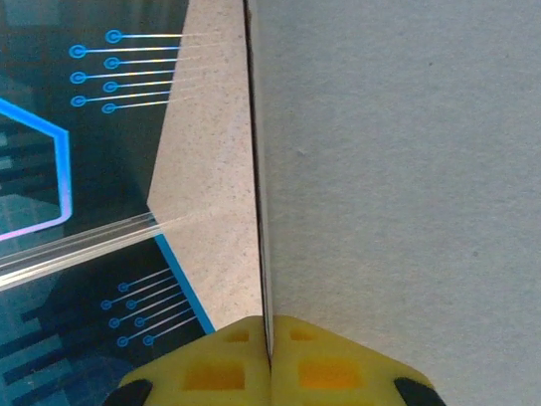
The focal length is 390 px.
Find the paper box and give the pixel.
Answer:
[414, 149]

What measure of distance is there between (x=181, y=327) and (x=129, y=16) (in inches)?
20.85

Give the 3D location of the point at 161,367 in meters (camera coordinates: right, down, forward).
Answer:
(-0.019, 0.029, 0.068)

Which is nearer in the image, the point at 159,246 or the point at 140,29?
the point at 140,29

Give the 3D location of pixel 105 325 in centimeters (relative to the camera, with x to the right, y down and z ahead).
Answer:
(-28.7, 21.4, 67.7)

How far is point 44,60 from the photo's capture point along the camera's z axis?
41.3 cm

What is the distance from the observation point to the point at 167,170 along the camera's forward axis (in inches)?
25.03

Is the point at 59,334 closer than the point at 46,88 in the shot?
No

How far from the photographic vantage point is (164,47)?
19.08 inches

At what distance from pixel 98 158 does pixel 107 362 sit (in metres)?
0.34

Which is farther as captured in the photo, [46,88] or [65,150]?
[65,150]

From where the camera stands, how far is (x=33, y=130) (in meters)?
0.48

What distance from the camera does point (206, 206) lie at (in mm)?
560

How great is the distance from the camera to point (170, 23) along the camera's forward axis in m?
0.46

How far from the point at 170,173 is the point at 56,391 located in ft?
1.25

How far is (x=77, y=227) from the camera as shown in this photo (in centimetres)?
69.7

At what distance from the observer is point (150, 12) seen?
43.6cm
